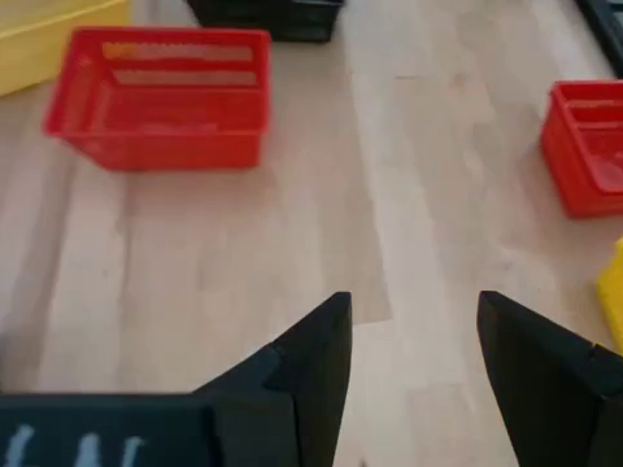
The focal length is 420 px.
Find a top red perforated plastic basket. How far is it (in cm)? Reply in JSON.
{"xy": [160, 105], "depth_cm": 37.2}
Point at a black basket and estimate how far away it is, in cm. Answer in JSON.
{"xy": [299, 20], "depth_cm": 40.1}
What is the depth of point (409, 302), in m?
0.32
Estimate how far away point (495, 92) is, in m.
0.43
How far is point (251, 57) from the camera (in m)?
0.37
